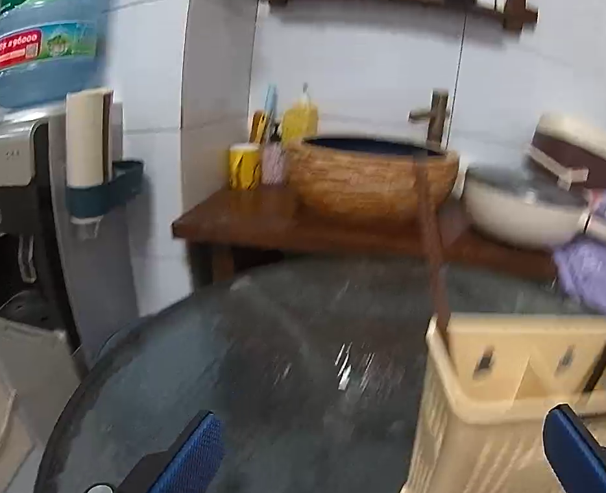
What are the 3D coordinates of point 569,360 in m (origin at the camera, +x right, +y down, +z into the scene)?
(0.166, 0.069, 0.203)

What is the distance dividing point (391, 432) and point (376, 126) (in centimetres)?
93.7

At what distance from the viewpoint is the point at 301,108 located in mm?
1052

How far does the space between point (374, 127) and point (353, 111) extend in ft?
0.25

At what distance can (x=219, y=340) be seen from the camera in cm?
44.3

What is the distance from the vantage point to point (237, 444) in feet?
1.00

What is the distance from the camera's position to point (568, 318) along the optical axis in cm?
48.9

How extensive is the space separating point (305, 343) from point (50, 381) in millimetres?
708

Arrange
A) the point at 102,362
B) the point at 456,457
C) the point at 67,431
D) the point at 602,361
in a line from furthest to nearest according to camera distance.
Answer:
the point at 102,362
the point at 67,431
the point at 602,361
the point at 456,457

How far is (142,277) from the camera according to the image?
37.46 inches

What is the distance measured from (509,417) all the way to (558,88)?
114.9 centimetres

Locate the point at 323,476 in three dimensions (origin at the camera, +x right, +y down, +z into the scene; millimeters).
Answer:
(10, 178, 275)

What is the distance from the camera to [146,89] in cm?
77.4

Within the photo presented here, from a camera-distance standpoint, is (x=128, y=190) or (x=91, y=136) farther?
(x=128, y=190)

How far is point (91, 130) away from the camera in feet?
1.98

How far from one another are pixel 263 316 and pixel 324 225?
341mm

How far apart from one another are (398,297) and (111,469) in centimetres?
41.9

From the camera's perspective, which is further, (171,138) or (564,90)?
(564,90)

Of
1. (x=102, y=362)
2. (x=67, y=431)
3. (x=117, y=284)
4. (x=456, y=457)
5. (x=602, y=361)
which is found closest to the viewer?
(x=456, y=457)

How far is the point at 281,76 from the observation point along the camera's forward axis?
109.3cm

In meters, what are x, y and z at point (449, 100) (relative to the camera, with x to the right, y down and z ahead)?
(0.391, -0.424, 1.019)

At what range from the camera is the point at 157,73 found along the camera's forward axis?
757mm

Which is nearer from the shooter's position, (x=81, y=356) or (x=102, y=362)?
(x=102, y=362)
